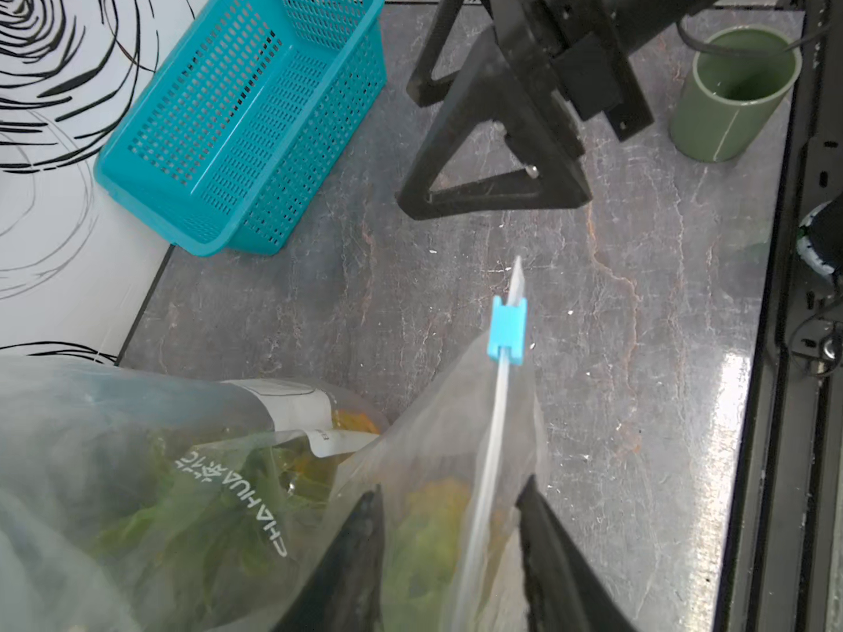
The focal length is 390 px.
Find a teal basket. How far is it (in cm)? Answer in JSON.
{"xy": [222, 149], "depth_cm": 58.0}
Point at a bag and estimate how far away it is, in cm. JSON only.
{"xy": [29, 466], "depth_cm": 15.6}
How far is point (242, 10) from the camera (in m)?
0.541
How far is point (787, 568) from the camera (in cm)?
29.7
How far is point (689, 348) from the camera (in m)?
0.356
